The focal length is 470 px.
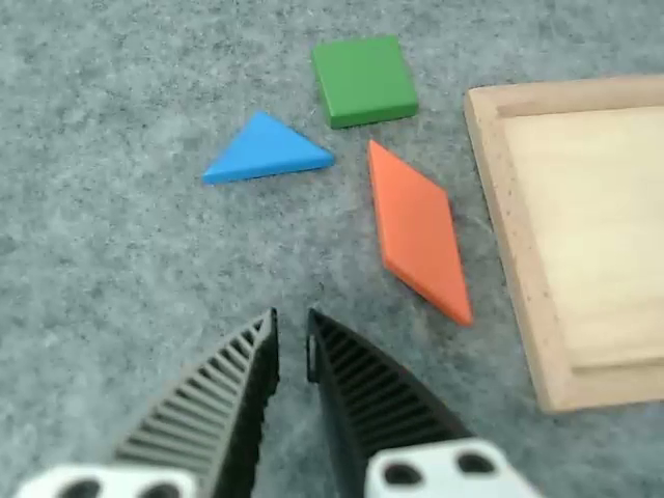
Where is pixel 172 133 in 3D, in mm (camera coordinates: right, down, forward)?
(-52, -39, 167)

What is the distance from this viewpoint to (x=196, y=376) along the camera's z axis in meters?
0.10

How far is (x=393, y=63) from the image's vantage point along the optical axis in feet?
0.58

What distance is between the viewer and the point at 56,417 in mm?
140

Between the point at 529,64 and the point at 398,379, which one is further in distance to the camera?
the point at 529,64

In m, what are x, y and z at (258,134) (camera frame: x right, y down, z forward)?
(-0.022, -0.038, 0.164)

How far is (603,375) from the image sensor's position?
14.1 centimetres

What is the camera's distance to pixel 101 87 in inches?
6.78

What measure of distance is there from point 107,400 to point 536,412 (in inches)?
5.07

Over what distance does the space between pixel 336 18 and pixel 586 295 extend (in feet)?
0.44

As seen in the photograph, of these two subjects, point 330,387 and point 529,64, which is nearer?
point 330,387

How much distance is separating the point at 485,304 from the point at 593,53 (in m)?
0.12

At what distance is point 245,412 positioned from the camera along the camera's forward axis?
0.09 m

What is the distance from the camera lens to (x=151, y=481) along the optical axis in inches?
2.77

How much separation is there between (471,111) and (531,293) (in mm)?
70

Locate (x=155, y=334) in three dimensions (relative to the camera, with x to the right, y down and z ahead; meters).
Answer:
(-0.052, 0.028, 0.148)

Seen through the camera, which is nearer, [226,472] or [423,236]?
[226,472]

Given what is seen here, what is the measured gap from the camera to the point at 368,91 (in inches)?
6.84

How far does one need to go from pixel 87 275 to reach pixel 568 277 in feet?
0.51

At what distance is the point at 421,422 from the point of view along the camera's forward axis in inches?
3.40
